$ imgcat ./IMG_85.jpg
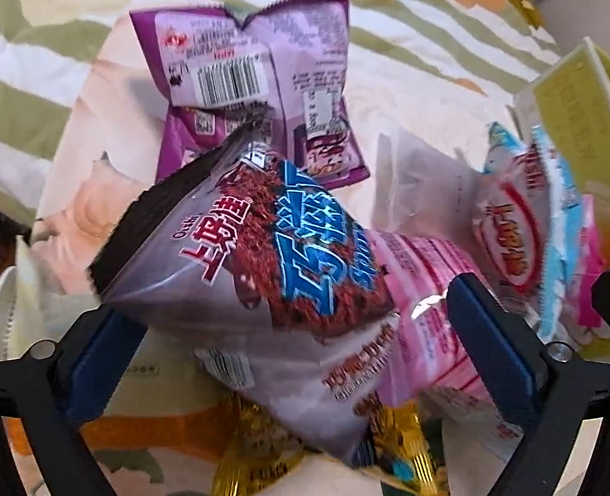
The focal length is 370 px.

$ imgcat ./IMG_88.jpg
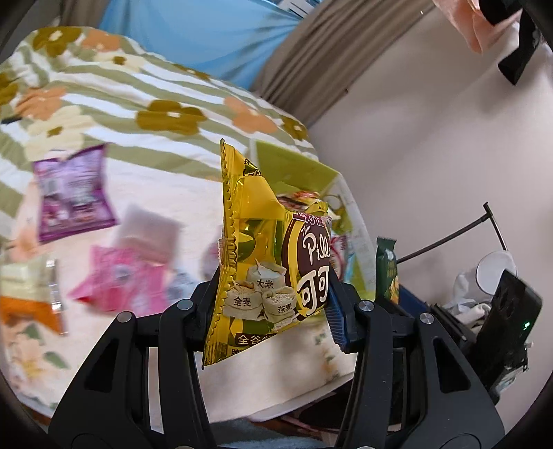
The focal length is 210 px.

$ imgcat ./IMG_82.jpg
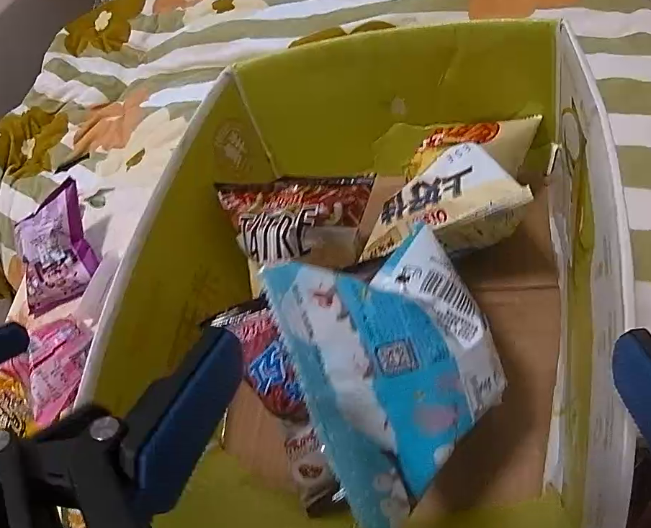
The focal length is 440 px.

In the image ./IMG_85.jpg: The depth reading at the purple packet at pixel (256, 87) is 15.5 centimeters.
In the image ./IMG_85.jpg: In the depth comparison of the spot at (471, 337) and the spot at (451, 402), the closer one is the spot at (471, 337).
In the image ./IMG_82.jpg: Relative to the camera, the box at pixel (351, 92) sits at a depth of 31.1 centimeters.
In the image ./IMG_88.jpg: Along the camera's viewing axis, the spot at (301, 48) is 102.7 centimeters out.
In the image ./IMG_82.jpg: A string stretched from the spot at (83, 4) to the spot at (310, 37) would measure 115.8 centimeters.
